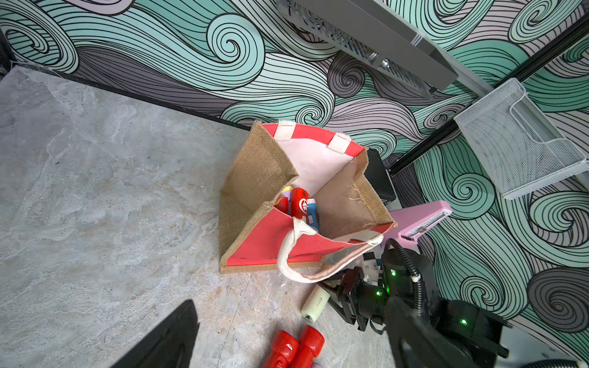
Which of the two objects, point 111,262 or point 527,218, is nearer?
point 111,262

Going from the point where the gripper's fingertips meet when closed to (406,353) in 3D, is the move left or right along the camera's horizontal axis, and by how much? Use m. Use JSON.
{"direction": "right", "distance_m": 0.045}

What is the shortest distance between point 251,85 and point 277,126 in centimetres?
30.5

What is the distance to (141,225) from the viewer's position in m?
0.391

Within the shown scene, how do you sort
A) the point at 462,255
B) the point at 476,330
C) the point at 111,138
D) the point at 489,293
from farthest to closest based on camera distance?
1. the point at 462,255
2. the point at 489,293
3. the point at 111,138
4. the point at 476,330

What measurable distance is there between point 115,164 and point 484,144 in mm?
936

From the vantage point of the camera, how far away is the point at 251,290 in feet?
1.380

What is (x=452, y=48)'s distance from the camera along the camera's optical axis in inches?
21.12

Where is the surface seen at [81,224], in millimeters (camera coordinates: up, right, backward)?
(-60, -359, -353)

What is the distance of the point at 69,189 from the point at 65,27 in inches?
12.36

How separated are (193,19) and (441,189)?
0.901m

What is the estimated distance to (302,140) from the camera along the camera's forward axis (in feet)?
1.270

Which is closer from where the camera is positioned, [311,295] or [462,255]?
[311,295]

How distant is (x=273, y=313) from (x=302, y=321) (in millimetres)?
69

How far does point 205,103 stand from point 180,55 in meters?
0.127

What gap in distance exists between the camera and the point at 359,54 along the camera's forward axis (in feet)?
1.304

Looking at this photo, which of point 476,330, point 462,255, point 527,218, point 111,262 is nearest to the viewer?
point 476,330

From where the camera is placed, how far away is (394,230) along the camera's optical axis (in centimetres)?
64.3

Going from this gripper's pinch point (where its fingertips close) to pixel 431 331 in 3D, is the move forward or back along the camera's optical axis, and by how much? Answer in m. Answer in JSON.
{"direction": "back", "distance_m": 0.025}

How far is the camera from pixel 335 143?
41.5cm

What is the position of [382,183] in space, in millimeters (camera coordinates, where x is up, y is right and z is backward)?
(12, 319, -715)

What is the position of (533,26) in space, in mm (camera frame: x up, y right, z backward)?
(368, 594, -503)

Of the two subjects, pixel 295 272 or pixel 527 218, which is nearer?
pixel 295 272

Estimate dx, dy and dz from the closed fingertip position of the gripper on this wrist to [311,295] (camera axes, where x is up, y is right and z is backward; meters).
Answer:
(-0.174, 0.046, -0.363)

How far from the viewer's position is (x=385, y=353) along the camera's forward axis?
0.482 m

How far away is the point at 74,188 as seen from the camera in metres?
0.374

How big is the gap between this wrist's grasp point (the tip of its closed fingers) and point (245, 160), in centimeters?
30.7
